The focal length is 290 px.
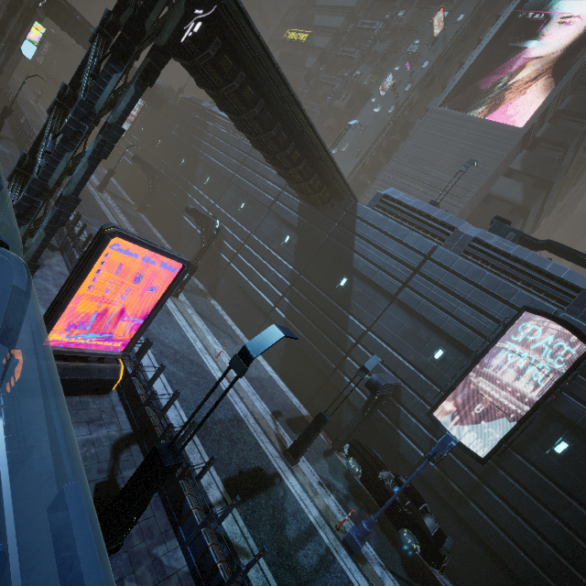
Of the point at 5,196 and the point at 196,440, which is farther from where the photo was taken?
the point at 5,196

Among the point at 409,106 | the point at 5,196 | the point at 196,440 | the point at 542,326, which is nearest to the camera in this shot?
the point at 196,440

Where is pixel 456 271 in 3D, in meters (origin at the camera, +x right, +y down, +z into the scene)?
(8.42, -1.11, 15.09)

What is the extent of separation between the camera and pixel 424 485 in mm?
13656

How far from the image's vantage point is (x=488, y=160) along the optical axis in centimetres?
2630

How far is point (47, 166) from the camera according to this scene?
9664 mm

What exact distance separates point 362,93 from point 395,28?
8819 mm

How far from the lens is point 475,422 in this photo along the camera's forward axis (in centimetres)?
1314

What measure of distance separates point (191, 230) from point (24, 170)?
1570cm

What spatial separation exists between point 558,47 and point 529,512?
193 feet

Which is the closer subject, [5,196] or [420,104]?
[5,196]

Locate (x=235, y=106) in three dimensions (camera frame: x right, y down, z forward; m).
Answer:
(-2.45, -7.96, 12.52)

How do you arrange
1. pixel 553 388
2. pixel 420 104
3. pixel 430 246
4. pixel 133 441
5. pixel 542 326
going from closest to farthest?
pixel 133 441
pixel 553 388
pixel 542 326
pixel 430 246
pixel 420 104

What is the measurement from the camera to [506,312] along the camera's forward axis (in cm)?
1359

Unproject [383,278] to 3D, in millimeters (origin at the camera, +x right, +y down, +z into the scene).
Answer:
(5199, -818, 16891)

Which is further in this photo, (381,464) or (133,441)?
(381,464)

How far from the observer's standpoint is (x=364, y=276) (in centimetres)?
1753

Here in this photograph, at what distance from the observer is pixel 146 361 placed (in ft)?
38.0

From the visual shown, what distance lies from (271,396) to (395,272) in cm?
975

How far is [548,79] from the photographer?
40406 millimetres

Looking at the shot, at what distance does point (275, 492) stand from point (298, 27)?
55930 mm

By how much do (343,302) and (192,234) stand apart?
16288mm

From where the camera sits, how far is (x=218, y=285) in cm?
2369
